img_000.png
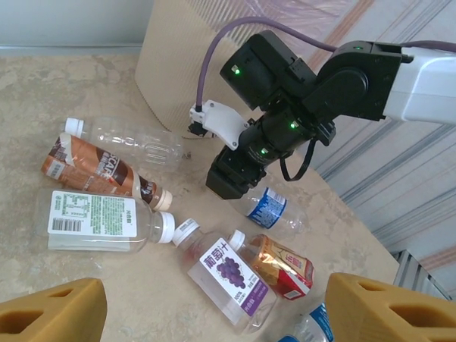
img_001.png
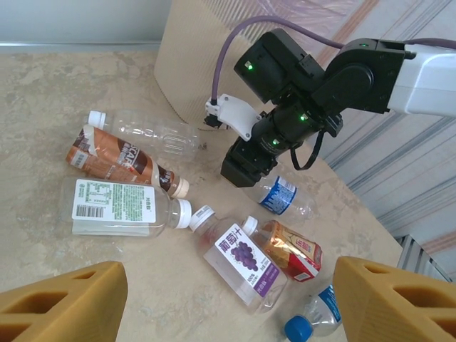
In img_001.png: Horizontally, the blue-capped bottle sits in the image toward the right.
